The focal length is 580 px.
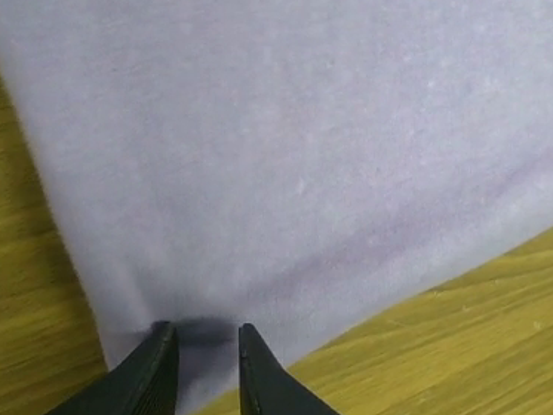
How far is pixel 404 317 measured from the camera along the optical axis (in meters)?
0.20

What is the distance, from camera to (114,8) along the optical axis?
0.11 metres

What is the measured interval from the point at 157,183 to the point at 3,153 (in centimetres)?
3.3

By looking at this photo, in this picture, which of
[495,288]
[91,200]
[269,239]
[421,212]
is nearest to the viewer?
[91,200]

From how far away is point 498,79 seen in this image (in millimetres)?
171

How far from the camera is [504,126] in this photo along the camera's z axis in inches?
6.92

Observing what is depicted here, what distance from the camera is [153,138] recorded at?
12.4 cm

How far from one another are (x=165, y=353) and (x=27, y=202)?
0.05 meters

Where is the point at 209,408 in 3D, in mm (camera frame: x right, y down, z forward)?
(-19, 59, 164)

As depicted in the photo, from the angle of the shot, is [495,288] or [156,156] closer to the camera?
[156,156]

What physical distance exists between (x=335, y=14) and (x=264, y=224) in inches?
2.02

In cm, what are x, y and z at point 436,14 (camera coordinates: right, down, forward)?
(4.0, -4.8, 15.5)

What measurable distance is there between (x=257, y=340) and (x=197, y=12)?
7.1 cm

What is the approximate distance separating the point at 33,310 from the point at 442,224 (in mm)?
114

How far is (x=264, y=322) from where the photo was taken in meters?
0.15

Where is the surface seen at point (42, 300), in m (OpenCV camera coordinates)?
(-0.055, 0.022, 0.132)

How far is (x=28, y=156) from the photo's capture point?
4.86 inches

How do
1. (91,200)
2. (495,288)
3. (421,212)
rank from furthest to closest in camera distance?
(495,288) > (421,212) > (91,200)

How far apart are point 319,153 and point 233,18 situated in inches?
1.52

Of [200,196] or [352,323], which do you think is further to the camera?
[352,323]

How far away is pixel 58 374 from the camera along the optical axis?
0.452ft

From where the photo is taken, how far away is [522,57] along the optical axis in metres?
0.17

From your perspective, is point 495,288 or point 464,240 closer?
point 464,240
